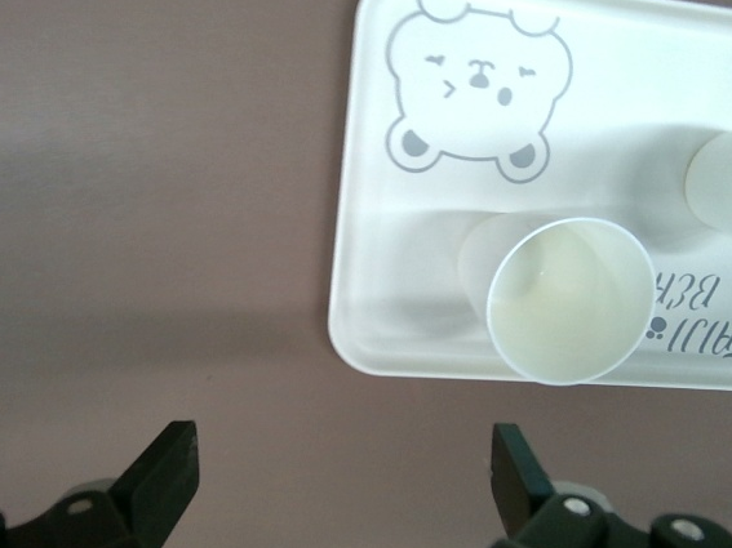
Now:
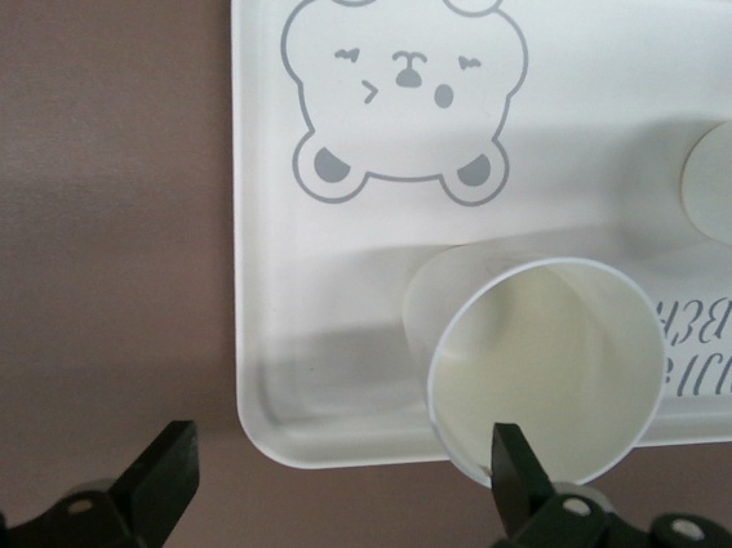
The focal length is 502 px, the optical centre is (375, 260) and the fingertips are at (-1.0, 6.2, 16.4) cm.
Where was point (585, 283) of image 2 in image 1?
[600, 240]
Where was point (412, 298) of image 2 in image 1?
[468, 249]
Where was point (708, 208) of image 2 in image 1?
[705, 199]
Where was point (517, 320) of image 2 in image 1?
[547, 273]
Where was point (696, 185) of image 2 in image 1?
[697, 180]
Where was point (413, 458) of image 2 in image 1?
[458, 375]
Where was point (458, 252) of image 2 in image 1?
[506, 217]
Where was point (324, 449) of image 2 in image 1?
[389, 361]
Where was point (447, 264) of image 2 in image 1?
[499, 224]
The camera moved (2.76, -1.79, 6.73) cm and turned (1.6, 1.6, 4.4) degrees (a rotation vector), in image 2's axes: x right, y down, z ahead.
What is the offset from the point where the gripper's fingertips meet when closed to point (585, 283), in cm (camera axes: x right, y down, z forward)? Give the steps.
Same point in image 1: (600, 240)
Lens distortion: small
Without the rotation = (600, 240) rotated by (-1.6, -1.6, -4.4) degrees = (582, 238)
Disparity in y = 238 - 283 = -45 px
Pixels from centre = 238 - 260 = -22 px
Depth = (focal length * move down - pixels from centre * move ahead) / disparity = (502 * (-1.79) - (-22) * 6.73) / (-45) = (-898.58 - (-148.06)) / (-45) = -750.52 / (-45) = 16.7 cm
Right of the camera = (x - centre x) * depth / focal length = (585 - 375) * 16.7 / 502 = 7.0 cm
Down from the camera = (y - centre y) * depth / focal length = (283 - 260) * 16.7 / 502 = 0.8 cm
Offset = (right, down, depth) - fingertips = (7.0, 0.8, 16.7) - (-1.0, 6.2, 16.4) = (8.0, -5.4, 0.3) cm
If I closed now, would that point be between the fingertips? no
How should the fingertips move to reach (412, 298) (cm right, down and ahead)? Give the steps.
Same point in image 1: (468, 249)
Lens distortion: small
Without the rotation = (468, 249) rotated by (-1.6, -1.6, -4.4) degrees = (453, 256)
Disparity in y = 256 - 298 = -42 px
Pixels from centre = 256 - 260 = -4 px
Depth = (focal length * move down - pixels from centre * move ahead) / disparity = (502 * (-1.79) - (-4) * 6.73) / (-42) = (-898.58 - (-26.92)) / (-42) = -871.66 / (-42) = 20.8 cm
Right of the camera = (x - centre x) * depth / focal length = (412 - 375) * 20.8 / 502 = 1.5 cm
Down from the camera = (y - centre y) * depth / focal length = (298 - 260) * 20.8 / 502 = 1.6 cm
Offset = (right, down, depth) - fingertips = (1.5, 1.6, 20.8) - (-1.0, 6.2, 16.4) = (2.5, -4.6, 4.4) cm
If I closed now, would that point be between the fingertips? no
